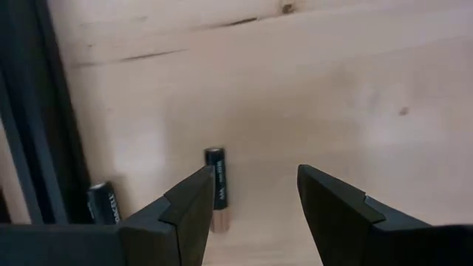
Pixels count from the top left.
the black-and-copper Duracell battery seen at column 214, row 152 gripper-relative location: left by 0.02 meters, then up by 0.00 meters, then forward by 0.02 meters
